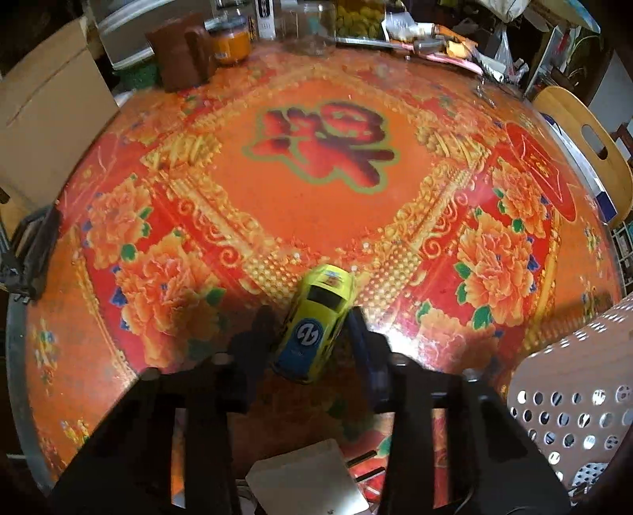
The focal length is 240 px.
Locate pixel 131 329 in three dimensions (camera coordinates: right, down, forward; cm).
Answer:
(-12.7, 5.7, 13.2)

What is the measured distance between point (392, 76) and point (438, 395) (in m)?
0.36

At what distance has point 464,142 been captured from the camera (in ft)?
0.68

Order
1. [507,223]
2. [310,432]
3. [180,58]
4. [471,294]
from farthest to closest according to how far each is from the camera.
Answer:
[180,58] → [507,223] → [471,294] → [310,432]

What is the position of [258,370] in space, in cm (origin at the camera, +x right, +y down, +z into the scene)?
(-1.8, 4.3, 7.8)

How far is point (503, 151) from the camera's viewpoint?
206mm

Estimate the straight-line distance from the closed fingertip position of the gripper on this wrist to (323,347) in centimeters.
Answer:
3.0

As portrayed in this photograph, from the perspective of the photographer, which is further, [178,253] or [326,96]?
[326,96]

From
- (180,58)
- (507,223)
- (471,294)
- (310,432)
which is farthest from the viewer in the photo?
(180,58)

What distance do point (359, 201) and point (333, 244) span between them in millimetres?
40

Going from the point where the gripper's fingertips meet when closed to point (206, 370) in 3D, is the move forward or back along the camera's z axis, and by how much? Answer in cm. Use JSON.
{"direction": "back", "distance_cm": 6.3}

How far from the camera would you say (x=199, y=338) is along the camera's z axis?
132 mm

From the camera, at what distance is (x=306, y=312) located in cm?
10.8

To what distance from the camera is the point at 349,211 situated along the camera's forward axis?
16.8cm

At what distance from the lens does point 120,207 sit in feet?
0.58

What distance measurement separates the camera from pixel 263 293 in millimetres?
145

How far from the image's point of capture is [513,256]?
0.491 ft

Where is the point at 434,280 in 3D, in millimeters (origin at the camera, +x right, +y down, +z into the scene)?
(83, 21, 146)

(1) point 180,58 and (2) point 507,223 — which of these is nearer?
(2) point 507,223

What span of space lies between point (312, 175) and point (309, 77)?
0.583 feet

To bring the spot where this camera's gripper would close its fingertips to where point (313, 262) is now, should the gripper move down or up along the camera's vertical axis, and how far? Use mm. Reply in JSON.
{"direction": "up", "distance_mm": 26}

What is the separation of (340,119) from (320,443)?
0.26m

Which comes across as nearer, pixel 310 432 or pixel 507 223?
pixel 310 432

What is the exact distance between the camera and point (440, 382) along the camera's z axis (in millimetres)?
64

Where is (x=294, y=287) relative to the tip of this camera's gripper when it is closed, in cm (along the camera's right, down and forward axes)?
(-0.9, -1.2, 1.5)

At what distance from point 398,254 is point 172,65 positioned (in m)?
0.36

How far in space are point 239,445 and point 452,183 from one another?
253 mm
